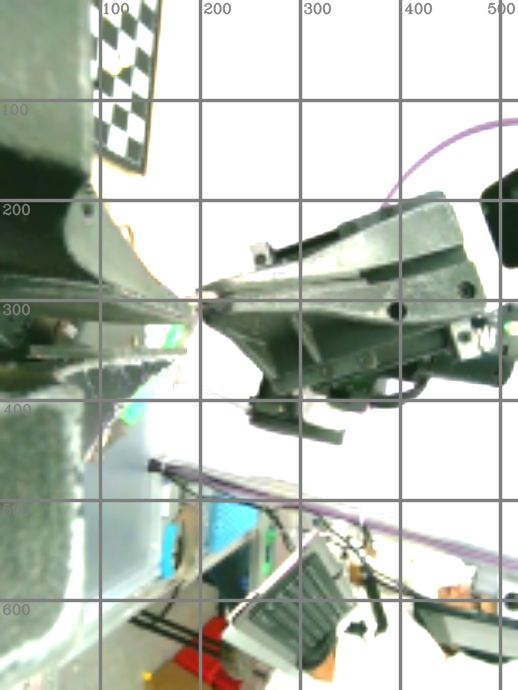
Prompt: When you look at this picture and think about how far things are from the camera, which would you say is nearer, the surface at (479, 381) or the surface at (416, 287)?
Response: The surface at (416, 287).

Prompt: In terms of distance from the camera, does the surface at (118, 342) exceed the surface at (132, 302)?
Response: Yes.

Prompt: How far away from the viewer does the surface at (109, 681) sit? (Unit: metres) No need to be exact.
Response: Roughly 2.03 meters.

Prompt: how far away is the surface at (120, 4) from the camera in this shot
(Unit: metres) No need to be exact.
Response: Roughly 0.69 meters.

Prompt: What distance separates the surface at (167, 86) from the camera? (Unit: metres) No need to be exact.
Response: Roughly 0.83 meters.

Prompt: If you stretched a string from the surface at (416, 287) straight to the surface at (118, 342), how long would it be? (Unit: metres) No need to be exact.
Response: Roughly 0.46 meters.

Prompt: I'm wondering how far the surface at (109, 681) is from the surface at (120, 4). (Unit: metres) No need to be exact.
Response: Roughly 2.48 meters.

